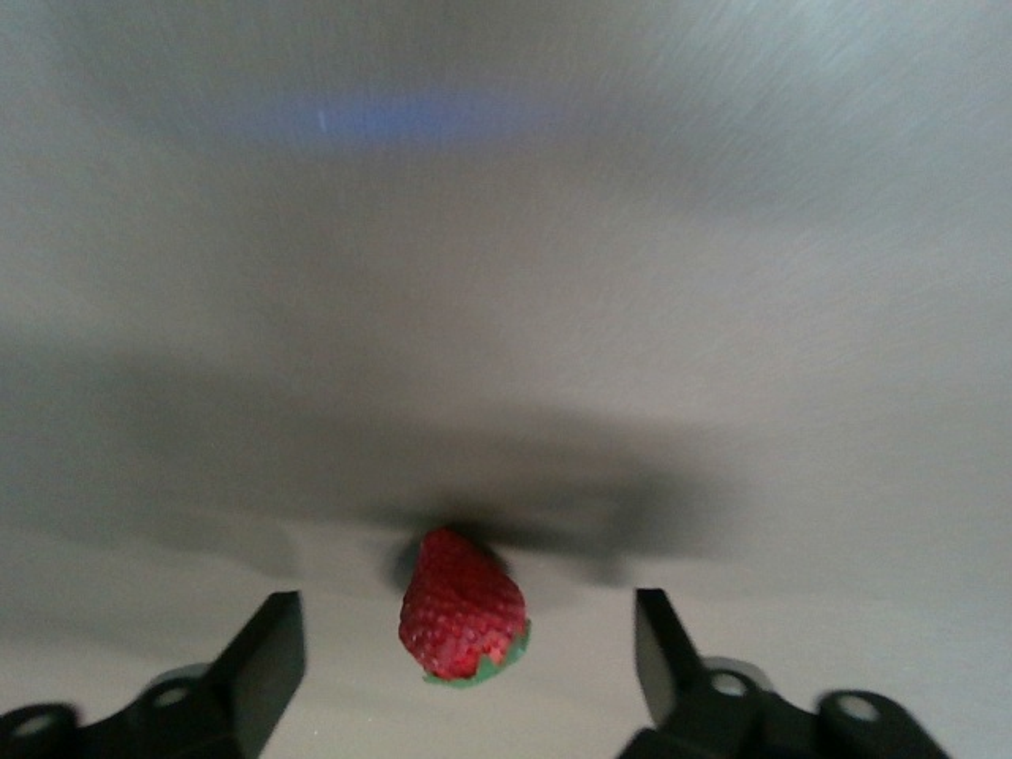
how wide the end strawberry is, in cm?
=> 3.1cm
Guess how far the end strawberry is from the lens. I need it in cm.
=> 14.7cm
